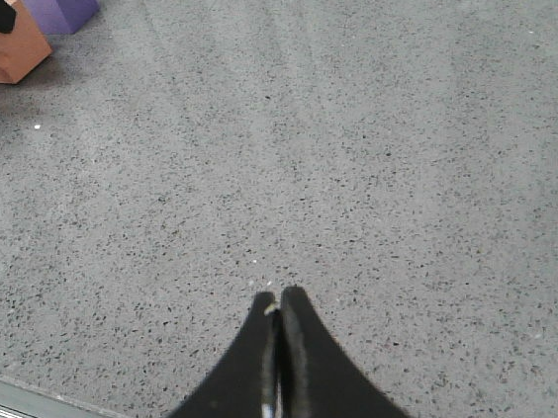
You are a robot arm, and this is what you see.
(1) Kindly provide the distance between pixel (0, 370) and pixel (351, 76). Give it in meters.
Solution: 0.336 meters
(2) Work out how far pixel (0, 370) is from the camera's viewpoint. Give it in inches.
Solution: 11.3 inches
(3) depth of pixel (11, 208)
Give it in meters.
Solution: 0.378 meters
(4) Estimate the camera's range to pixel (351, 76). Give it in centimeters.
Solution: 42.4 centimeters
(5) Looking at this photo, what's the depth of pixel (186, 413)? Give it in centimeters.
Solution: 6.8 centimeters
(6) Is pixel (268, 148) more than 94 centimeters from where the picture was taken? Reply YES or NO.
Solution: NO
